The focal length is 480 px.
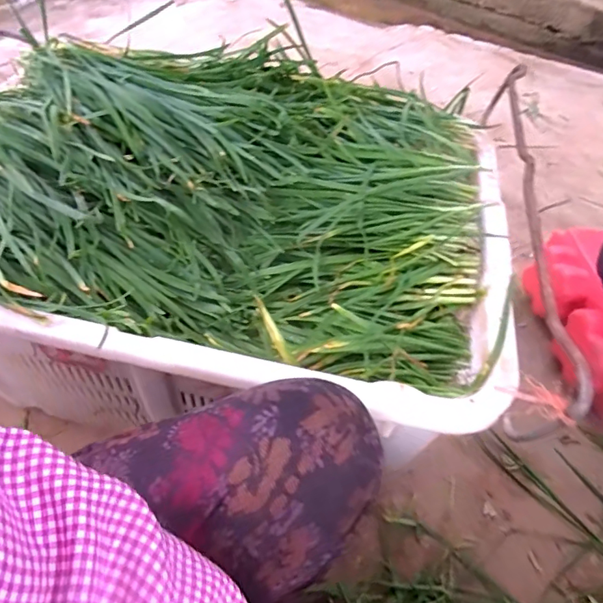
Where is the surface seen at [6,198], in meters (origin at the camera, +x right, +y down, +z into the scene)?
(-0.309, -0.108, 0.486)

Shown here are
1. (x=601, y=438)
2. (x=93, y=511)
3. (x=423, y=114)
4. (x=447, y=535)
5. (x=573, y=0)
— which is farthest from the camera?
(x=573, y=0)

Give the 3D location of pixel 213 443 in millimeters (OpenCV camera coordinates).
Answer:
(-61, 97, 331)

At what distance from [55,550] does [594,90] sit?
1904mm

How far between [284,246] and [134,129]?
227 millimetres

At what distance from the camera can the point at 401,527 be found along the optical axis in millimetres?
688

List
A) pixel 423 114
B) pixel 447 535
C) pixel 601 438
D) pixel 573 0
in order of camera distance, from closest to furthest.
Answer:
1. pixel 423 114
2. pixel 447 535
3. pixel 601 438
4. pixel 573 0

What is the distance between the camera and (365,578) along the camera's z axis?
0.644 meters

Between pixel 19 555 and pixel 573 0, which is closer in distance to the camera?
pixel 19 555

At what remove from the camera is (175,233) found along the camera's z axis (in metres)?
0.507

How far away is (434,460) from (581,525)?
0.213 meters

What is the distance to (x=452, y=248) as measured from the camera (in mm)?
521

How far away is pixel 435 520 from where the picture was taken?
0.702 m

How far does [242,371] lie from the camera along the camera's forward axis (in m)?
0.417

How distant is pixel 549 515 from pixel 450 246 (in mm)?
462

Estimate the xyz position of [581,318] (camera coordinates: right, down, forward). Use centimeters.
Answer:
(46.1, 2.6, 80.7)

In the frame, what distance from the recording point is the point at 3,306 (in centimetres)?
42.8

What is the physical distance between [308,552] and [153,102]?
0.517 m

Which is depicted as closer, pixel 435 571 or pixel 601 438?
pixel 435 571

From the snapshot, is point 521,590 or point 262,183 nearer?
point 262,183

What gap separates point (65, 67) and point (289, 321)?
41.5cm

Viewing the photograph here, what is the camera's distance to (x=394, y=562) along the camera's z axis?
65.7cm

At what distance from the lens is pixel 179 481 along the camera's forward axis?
32.5 centimetres
